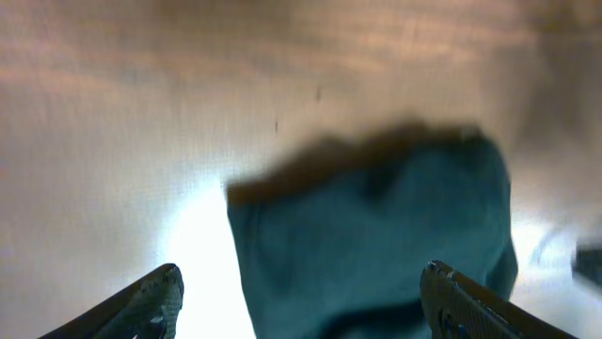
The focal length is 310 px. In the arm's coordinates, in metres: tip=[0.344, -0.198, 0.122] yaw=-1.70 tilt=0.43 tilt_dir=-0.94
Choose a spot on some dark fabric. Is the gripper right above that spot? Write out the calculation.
Dark fabric: pixel (340, 243)
Going straight down, the gripper lands at: (244, 188)
Offset right in the image ≈ 0.076 m
Offset up in the image ≈ -0.051 m
Image right, in the arm's axes = (cos(yaw), sin(yaw)) = (cos(-1.70), sin(-1.70)) = (-0.129, -0.992)
Image up, in the arm's axes = (-sin(yaw), cos(yaw)) = (0.992, -0.129)
Move = offset right × image right + offset up × image up = 0.076 × (-0.129, -0.992) + (-0.051) × (0.992, -0.129) = (-0.060, -0.069) m
Goal = tip + move = (0.344, -0.198) + (-0.060, -0.069) = (0.284, -0.267) m
Length of the move = √((-0.060)² + (-0.069)²) = 0.091 m
Lined up (within 0.02 m)? 0.091 ≥ 0.02, so no
